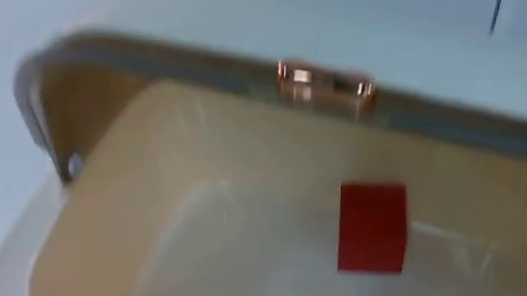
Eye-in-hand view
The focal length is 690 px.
- Is the breadth of the red block at (374, 211) smaller than 7 cm?
1) No
2) Yes
- 2) Yes
- Is the breadth of the shiny copper-coloured clasp at (303, 83) smaller than 3 cm?
1) No
2) Yes
- 2) Yes
- Could you tell me how long the shiny copper-coloured clasp at (303, 83) is in the real world?
1) 4 cm
2) 10 cm
3) 20 cm
- 1) 4 cm
- Which is nearer in depth, the red block at (374, 211) or the shiny copper-coloured clasp at (303, 83)?
1) the shiny copper-coloured clasp
2) the red block
- 1) the shiny copper-coloured clasp
- Calculate the distance from the shiny copper-coloured clasp at (303, 83) to the red block at (374, 211).
1) 39 cm
2) 10 cm
3) 25 cm
4) 16 cm
- 3) 25 cm
